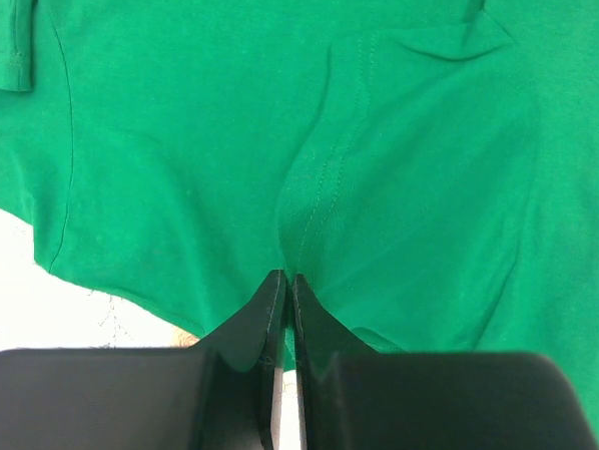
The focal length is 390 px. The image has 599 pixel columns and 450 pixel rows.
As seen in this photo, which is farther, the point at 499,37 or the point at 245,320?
the point at 499,37

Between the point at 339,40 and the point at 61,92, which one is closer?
the point at 339,40

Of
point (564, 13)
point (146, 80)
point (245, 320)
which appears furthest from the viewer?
point (146, 80)

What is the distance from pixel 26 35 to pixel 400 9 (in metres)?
0.215

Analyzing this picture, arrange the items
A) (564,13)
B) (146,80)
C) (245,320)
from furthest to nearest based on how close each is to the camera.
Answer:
(146,80)
(564,13)
(245,320)

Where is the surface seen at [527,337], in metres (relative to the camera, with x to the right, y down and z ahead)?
(0.124, 0.061, 0.213)

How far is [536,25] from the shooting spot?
0.617ft

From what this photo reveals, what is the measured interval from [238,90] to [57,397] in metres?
0.208

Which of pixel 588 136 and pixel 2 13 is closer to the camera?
pixel 588 136

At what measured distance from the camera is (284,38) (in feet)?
0.680

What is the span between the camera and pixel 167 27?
21.6 cm

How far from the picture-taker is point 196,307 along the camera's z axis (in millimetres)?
254

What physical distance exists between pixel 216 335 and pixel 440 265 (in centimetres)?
16.3

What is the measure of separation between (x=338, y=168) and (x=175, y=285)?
130 millimetres

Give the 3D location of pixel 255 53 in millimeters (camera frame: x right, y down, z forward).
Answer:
(-23, -92, 212)

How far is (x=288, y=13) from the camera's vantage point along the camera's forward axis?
7.99 inches

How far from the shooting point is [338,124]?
212mm

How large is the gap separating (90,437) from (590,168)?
0.236 m

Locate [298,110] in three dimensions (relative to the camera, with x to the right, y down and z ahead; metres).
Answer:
(0.000, -0.062, 0.216)

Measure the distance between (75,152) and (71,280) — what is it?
3.32 inches

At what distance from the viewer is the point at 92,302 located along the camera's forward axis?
0.280 meters

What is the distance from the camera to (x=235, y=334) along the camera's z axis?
8.6 cm

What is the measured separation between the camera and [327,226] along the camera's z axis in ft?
0.715
